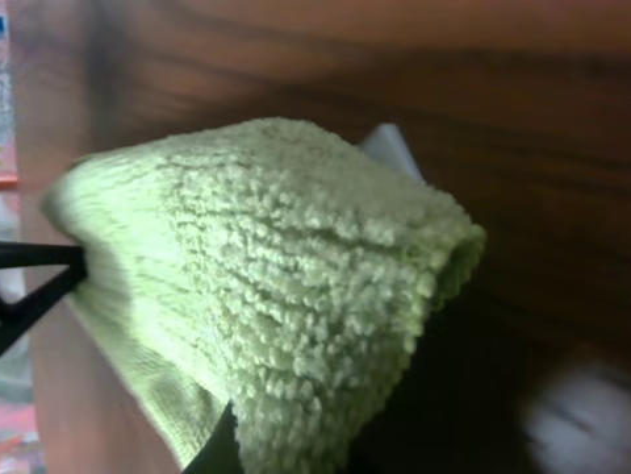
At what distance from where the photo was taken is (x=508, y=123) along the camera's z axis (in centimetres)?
6.7

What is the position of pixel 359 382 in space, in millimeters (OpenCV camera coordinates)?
(7, 23, 68)

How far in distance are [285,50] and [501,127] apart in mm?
58

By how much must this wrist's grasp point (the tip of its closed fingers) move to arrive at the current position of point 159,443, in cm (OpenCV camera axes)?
(-6.8, 6.8, 11.0)

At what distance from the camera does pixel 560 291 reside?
64 mm

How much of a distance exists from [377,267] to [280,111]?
0.189 feet

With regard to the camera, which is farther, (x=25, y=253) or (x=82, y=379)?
(x=82, y=379)

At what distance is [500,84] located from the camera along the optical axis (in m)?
0.068

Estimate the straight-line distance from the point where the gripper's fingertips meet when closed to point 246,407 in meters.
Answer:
0.025

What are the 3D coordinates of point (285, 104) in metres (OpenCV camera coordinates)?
(-0.008, -0.033, 0.106)

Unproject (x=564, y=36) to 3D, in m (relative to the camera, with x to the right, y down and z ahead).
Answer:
(0.033, -0.027, 0.060)

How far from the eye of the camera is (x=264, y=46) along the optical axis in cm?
11.0

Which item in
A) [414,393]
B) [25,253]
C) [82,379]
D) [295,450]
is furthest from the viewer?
[82,379]

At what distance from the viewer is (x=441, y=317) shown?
81 mm

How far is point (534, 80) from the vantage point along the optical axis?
0.064 m

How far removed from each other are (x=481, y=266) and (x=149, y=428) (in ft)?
0.673

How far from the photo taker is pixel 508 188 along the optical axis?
0.069 m

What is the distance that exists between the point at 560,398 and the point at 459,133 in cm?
4.3

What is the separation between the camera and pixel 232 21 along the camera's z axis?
12.0 centimetres

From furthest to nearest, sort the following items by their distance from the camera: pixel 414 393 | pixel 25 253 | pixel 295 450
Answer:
pixel 25 253 → pixel 414 393 → pixel 295 450

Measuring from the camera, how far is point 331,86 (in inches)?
3.70

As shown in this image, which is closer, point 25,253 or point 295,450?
point 295,450

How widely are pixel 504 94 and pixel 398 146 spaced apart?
0.021 m

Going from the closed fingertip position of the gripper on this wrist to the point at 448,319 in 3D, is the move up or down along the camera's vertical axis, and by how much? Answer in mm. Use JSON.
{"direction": "up", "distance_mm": 20}

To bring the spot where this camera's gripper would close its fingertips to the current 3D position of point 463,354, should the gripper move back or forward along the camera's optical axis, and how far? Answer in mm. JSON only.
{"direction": "back", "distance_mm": 17}

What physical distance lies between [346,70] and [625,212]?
56mm

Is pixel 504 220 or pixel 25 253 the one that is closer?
pixel 504 220
